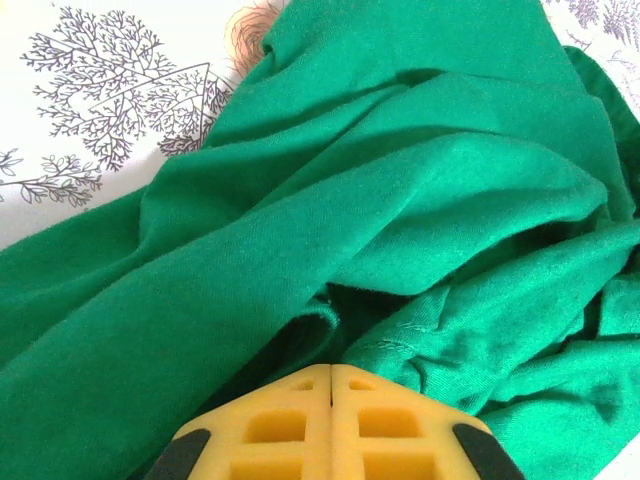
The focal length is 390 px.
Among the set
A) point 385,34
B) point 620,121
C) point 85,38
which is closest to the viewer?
point 85,38

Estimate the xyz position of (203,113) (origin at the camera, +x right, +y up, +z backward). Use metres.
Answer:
(-0.047, 0.050, -0.153)

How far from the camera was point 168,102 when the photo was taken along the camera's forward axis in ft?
0.484

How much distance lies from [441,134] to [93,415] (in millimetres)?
139

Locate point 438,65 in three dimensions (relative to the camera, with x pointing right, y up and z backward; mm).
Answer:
(53, 81, -179)

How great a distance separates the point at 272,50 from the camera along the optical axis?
15.2 centimetres

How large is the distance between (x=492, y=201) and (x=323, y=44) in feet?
0.282

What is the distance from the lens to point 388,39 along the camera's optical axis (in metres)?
0.163

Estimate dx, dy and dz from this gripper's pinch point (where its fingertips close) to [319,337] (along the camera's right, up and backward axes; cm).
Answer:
(-0.3, 0.8, -1.2)

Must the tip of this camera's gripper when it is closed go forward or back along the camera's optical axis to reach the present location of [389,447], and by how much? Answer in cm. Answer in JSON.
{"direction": "back", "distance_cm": 3.4}

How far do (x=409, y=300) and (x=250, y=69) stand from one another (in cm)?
11.7

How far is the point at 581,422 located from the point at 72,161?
0.719ft

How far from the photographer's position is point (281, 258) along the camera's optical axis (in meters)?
0.095

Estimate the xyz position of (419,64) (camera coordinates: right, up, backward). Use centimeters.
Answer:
(4.3, 7.8, -17.2)

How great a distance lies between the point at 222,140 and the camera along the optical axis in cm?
14.2

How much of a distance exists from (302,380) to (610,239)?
0.479ft

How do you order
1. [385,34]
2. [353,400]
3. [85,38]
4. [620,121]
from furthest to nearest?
[620,121] → [385,34] → [85,38] → [353,400]

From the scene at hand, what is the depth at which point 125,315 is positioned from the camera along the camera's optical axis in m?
0.092

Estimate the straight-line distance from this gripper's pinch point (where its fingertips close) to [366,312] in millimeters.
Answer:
34

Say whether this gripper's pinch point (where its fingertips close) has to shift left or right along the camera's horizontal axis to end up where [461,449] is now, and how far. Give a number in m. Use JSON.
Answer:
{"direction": "right", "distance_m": 0.019}

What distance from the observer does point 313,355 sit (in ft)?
0.342

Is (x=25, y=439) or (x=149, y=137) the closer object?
(x=25, y=439)

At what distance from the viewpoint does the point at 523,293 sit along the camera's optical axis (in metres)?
0.138

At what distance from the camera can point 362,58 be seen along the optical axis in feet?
0.510

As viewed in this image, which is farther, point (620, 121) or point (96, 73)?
point (620, 121)

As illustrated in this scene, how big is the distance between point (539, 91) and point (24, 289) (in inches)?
9.19
